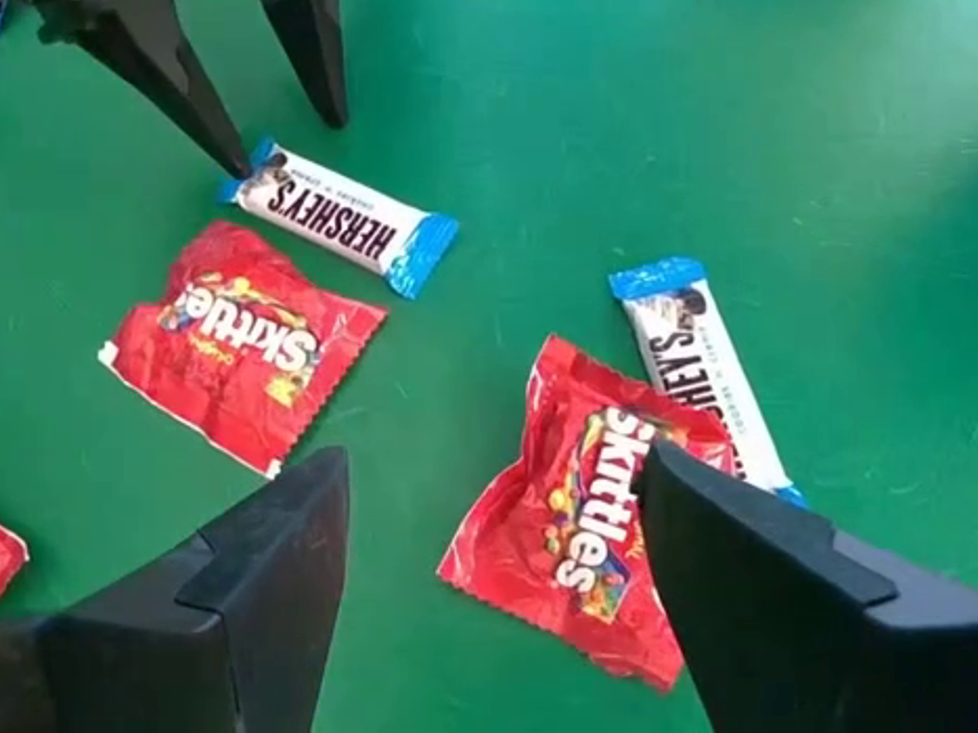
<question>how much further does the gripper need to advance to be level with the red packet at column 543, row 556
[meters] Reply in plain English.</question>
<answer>The gripper's remaining advance to be level with the red packet at column 543, row 556 is 0.067 m.</answer>
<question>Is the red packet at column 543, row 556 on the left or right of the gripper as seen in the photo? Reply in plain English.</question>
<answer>Aligning the TCP with the red packet at column 543, row 556 requires a shift to the right.</answer>
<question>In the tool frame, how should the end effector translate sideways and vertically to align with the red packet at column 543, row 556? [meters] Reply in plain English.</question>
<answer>The in-plane displacement from the gripper axis to the red packet at column 543, row 556 amounts to 0.020 m right and 0.066 m down.</answer>
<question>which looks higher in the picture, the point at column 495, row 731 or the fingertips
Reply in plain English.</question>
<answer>In the picture, the fingertips appear higher than the point at column 495, row 731.</answer>
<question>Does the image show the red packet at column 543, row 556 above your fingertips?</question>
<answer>No.</answer>
